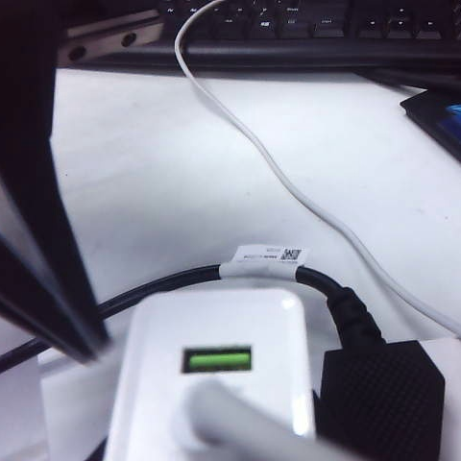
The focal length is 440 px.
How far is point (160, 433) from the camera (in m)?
0.07
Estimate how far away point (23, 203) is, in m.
0.10
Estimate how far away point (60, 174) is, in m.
0.27
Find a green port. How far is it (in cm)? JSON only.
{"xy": [216, 360], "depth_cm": 7.8}
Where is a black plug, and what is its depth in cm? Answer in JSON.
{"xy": [377, 389], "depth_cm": 12.4}
